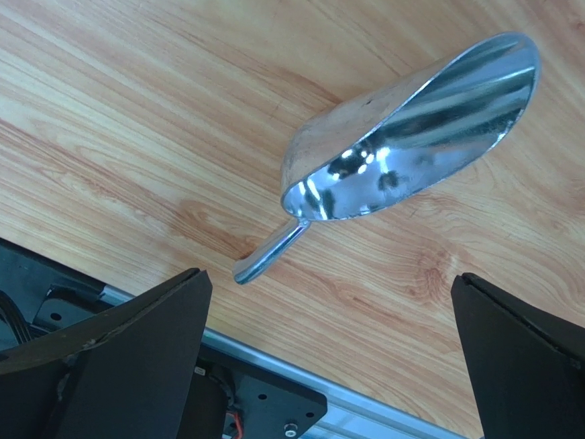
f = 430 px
[request] Pixel x=329, y=65: less than 10 cm from camera? Format: JSON
[reply] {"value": false}
[request] Pick the nearer of pixel x=388, y=322 and pixel x=551, y=233. Format: JSON
[reply] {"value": "pixel x=551, y=233"}
[request] What distance is pixel x=97, y=99 from the camera at, in cm? Format: JSON
[reply] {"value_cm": 20.6}
